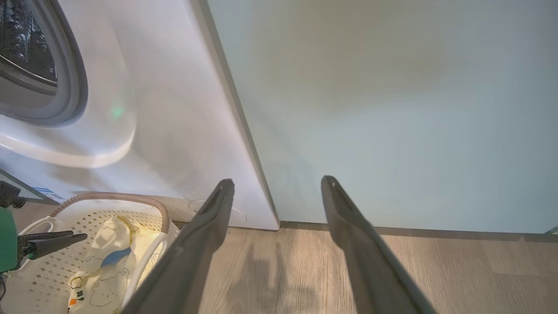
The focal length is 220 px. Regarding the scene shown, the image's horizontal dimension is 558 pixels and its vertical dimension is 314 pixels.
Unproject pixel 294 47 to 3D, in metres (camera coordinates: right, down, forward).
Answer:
(0.011, -0.079, 0.148)

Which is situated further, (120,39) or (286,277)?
(286,277)

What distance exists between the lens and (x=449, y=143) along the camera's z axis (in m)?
0.20

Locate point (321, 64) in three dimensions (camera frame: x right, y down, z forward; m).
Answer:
(0.032, -0.070, 0.156)

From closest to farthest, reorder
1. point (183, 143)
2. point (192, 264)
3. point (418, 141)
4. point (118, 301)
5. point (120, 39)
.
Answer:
point (192, 264) < point (120, 39) < point (418, 141) < point (183, 143) < point (118, 301)

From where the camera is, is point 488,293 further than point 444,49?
Yes

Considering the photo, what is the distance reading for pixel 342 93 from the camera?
0.17 metres

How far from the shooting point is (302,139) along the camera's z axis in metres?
0.22

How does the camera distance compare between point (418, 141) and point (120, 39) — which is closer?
point (120, 39)

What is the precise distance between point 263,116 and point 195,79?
2.66 inches

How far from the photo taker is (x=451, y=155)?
20.6cm

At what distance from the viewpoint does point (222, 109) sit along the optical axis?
0.20 meters

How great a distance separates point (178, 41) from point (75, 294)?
56.0 centimetres

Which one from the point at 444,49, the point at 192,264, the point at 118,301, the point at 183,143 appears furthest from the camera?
the point at 118,301

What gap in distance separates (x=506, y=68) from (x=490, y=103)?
3.0cm

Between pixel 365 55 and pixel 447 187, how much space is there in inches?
8.02

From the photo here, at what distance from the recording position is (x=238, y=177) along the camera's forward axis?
0.959ft

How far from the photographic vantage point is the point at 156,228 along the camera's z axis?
1.465ft

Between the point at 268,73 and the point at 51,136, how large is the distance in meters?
0.38

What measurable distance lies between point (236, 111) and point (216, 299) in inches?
14.63

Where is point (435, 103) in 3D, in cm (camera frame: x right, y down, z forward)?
(12.7, -4.5, 16.7)

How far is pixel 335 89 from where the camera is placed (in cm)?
17.0

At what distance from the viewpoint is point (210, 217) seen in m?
0.08
